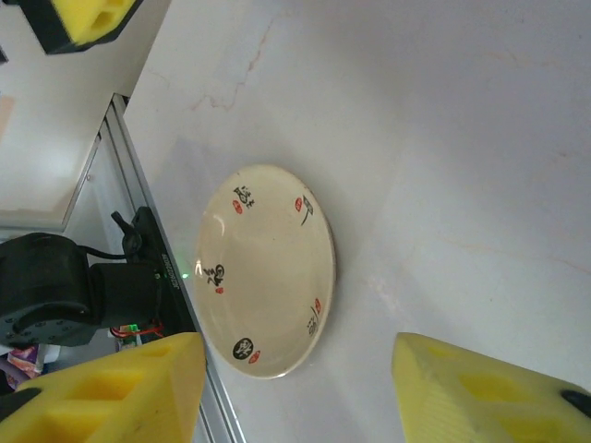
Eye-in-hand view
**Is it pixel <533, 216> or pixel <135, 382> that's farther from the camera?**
pixel <533, 216>

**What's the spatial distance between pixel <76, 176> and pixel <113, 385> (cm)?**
approx. 62.3 cm

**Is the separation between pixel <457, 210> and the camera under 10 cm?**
no

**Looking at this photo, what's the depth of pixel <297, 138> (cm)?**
approx. 25.9 cm

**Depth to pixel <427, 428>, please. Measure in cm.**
approx. 7.1 cm

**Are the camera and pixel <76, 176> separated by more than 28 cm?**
yes

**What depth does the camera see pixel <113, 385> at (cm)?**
approx. 7.2 cm

